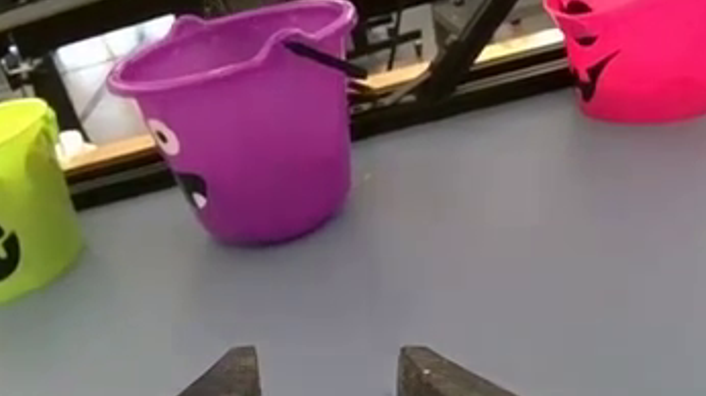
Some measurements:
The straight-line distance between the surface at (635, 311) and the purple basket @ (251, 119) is 0.226 m.
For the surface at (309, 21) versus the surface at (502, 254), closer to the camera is the surface at (502, 254).
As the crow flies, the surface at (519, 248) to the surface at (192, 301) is 0.203 m.
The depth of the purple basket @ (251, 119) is 0.390 m.
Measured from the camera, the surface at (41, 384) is 0.364 m away.
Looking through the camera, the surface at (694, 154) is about 0.453 m away.
